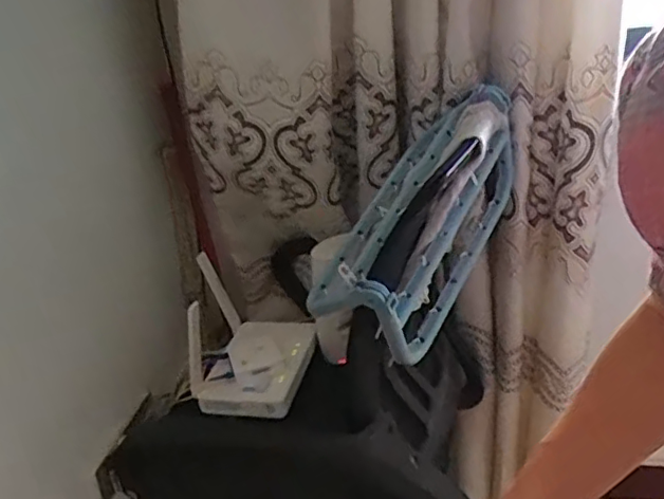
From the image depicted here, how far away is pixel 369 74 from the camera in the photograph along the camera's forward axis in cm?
93.8

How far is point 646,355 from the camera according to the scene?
0.391 m

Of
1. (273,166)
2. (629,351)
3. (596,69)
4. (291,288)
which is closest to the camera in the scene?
(629,351)

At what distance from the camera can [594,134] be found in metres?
0.814

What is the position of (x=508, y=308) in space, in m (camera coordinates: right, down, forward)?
(0.274, 0.091, 0.973)

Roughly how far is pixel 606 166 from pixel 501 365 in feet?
1.184

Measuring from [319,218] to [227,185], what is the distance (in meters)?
0.161

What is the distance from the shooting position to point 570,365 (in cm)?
94.0

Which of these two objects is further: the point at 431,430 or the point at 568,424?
the point at 431,430

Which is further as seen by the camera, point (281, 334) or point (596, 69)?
point (281, 334)

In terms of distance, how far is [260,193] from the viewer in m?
1.007

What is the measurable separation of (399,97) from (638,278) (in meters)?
0.441

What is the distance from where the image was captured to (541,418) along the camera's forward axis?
3.300ft

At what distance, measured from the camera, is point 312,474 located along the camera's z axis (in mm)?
775

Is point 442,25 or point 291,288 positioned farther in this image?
point 291,288

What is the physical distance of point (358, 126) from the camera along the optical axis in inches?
37.85

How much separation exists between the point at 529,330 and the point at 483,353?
9.7cm

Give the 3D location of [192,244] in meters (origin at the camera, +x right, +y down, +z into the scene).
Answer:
(-0.288, -0.010, 1.297)

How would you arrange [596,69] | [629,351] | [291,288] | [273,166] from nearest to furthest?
[629,351] < [596,69] < [273,166] < [291,288]

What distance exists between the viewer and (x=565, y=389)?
950 mm

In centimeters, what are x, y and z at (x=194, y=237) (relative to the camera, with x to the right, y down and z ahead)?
(-28.3, -2.5, 128.5)

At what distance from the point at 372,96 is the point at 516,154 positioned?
23.3 centimetres

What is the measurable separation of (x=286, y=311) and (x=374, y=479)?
1.604 feet
